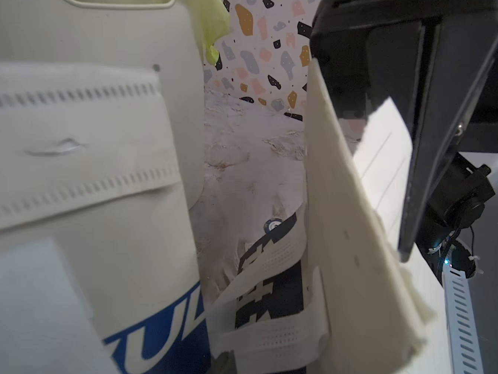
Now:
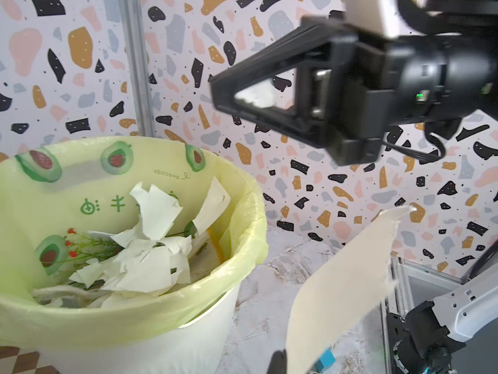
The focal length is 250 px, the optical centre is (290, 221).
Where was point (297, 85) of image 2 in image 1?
moved
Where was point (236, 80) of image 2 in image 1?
moved
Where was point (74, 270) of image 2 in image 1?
hidden
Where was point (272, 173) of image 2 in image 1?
[277, 44]
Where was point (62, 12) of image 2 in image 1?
out of view
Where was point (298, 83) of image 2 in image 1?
moved
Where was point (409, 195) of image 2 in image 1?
hidden
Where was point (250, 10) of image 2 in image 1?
out of view
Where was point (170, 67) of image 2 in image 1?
out of view
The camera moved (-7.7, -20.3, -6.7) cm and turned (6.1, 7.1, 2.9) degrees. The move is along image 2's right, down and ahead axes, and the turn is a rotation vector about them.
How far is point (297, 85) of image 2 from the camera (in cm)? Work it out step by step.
Match in image 1: it moved, so can't triangulate
Depth by eye ≈ 15.9 cm
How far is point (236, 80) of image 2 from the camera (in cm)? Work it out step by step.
Match in image 1: it moved, so can't triangulate
Depth by eye ≈ 14.6 cm
